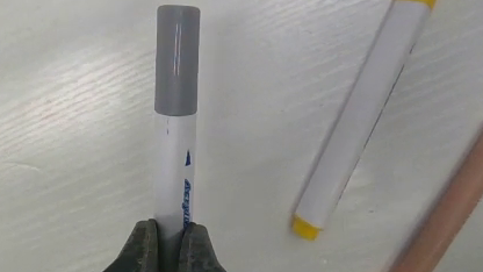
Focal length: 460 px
At full length, the white pen barrel @ x=399, y=30 measures close to 3 in.
The white pen barrel @ x=399, y=30 has a depth from the camera of 6 in.
